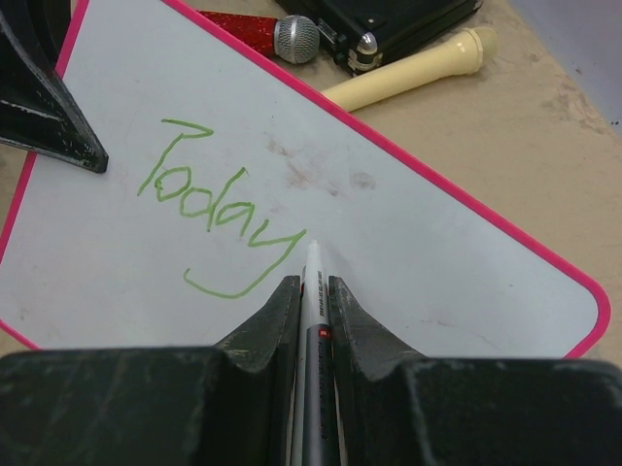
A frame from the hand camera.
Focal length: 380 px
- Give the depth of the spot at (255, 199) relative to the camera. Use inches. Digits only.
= 8.9
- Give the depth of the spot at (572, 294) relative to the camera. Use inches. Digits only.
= 8.3
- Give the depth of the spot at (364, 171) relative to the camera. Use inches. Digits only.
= 8.4
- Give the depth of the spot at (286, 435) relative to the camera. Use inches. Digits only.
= 3.3
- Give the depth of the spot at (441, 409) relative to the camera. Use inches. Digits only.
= 1.2
